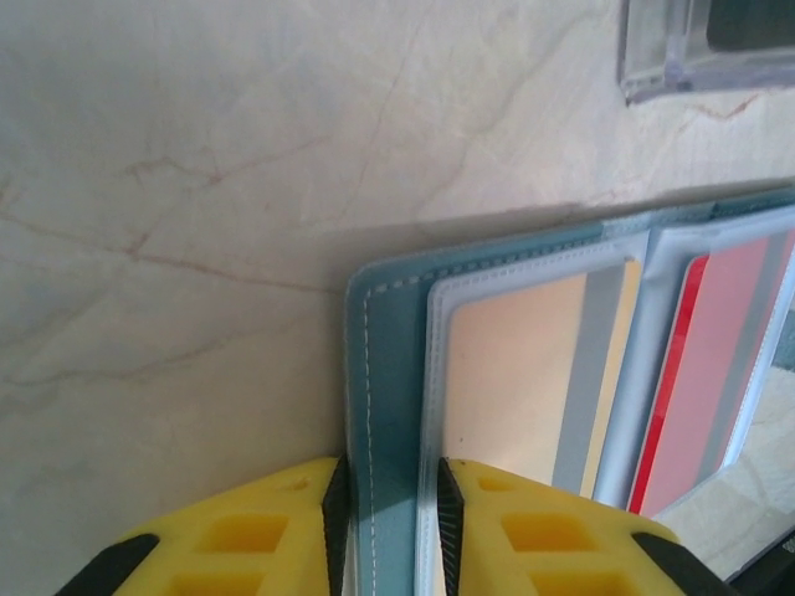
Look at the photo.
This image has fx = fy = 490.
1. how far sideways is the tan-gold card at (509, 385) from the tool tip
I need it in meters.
right: 0.024
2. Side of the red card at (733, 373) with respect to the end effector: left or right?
right
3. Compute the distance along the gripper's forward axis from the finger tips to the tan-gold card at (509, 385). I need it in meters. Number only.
0.015
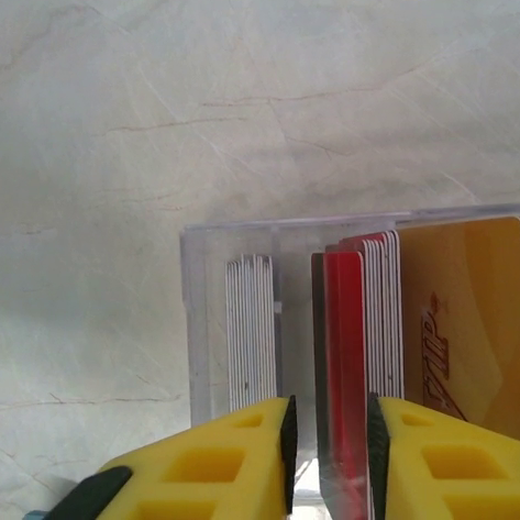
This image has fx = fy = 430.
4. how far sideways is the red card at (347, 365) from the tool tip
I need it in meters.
right: 0.004
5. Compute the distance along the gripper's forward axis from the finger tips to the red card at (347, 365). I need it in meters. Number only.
0.016
